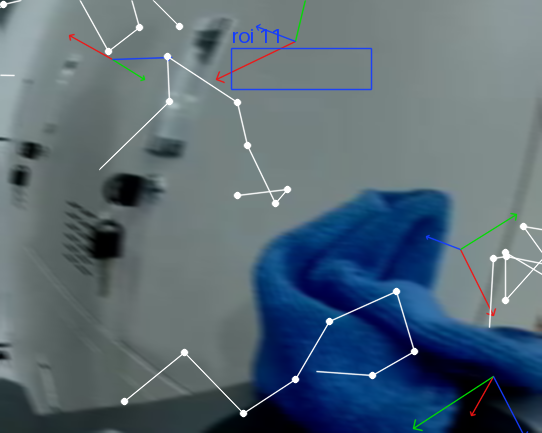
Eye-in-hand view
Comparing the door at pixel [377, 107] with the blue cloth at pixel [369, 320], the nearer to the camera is the blue cloth.
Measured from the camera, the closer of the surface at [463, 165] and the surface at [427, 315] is the surface at [427, 315].
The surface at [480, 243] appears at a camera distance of 8.9cm.
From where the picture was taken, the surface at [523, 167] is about 7.9cm away.
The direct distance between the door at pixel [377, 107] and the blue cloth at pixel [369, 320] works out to 10.6cm.
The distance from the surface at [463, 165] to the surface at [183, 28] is 23.5cm.
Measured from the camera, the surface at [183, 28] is 20.3cm away.
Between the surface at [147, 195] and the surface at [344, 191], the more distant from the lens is the surface at [147, 195].
